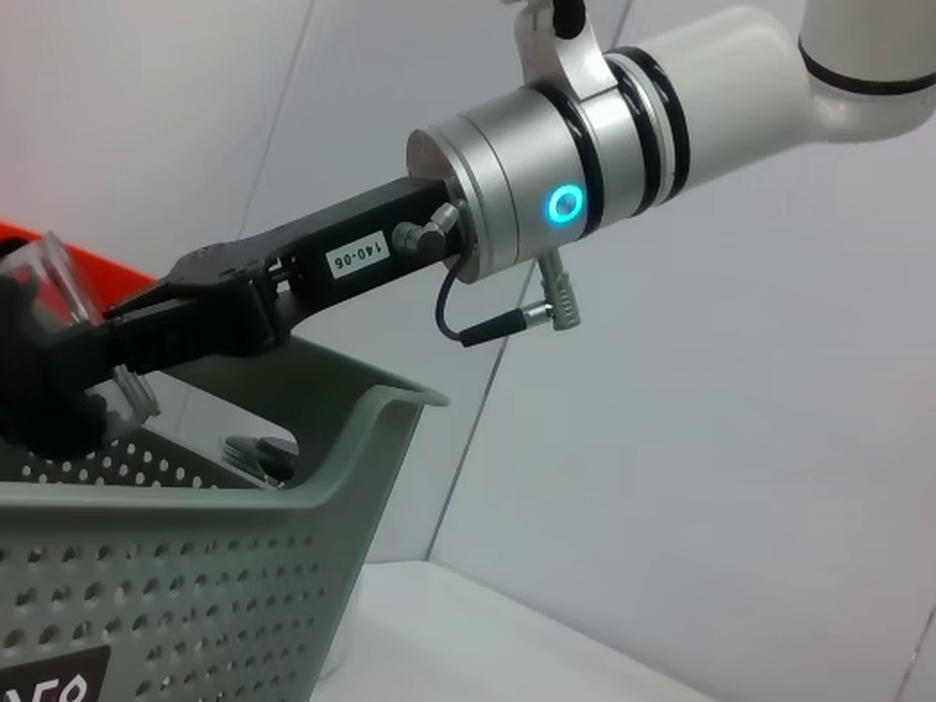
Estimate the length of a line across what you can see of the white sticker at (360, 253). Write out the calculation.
Real size ≈ 2.2 cm
Endpoints: (330, 266), (385, 244)
Apparent size = √((385 - 330)² + (266 - 244)²) = 59 px
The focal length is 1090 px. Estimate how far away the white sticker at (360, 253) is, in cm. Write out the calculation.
Distance = focal length · real size / apparent size = 1090 · 2.2 / 59 = 40.6 cm
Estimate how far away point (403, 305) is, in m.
0.83
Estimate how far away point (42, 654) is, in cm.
25.9
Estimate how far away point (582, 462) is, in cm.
94.1
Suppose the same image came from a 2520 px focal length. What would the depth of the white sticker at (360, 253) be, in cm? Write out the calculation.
Distance = focal length · real size / apparent size = 2520 · 2.2 / 59 = 94.0 cm
